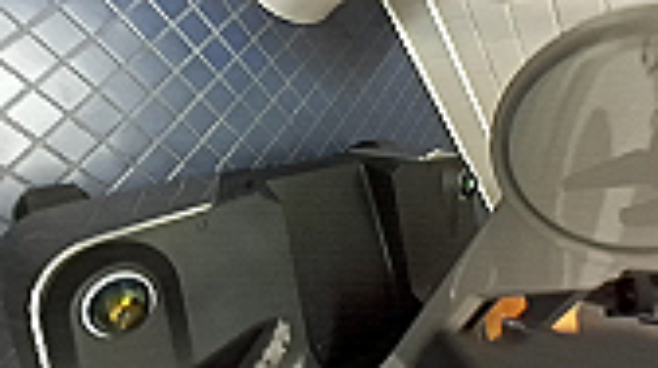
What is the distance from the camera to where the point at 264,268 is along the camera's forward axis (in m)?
0.376

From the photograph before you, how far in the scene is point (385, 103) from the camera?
35.44 inches

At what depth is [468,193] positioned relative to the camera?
0.614 metres

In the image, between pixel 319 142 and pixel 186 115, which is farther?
pixel 319 142

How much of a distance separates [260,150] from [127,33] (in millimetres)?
279

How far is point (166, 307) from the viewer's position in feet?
1.021

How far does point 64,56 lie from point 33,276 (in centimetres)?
35.1

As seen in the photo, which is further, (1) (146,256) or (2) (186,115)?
(2) (186,115)

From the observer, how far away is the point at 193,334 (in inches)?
12.75

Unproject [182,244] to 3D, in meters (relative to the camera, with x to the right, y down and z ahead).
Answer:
(-0.132, 0.047, 0.326)

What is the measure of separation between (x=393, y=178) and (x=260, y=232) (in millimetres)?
232

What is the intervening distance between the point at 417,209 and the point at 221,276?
0.322 meters

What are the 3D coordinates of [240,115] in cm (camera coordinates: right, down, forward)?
(-15.3, -14.4, 64.4)

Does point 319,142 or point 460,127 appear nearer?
point 319,142

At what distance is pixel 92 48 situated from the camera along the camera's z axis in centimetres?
50.2

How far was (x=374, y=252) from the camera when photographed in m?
0.521

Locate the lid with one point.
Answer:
[589,138]

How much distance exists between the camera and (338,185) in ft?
1.686
